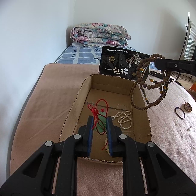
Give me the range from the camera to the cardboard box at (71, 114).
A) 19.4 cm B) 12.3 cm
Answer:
A) 19.4 cm
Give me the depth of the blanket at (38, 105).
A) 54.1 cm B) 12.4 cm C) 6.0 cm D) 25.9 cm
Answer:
D) 25.9 cm
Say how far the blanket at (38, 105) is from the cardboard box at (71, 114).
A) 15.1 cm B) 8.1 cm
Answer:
A) 15.1 cm
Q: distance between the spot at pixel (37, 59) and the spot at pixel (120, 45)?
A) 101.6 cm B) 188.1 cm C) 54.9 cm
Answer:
A) 101.6 cm
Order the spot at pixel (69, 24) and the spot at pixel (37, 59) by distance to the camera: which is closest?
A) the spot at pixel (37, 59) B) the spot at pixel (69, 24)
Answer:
A) the spot at pixel (37, 59)
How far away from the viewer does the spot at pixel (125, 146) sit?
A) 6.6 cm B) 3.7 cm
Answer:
A) 6.6 cm
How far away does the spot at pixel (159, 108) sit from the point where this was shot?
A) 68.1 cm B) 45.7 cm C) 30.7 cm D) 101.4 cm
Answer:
C) 30.7 cm
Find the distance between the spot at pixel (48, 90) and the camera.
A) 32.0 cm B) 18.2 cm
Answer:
A) 32.0 cm
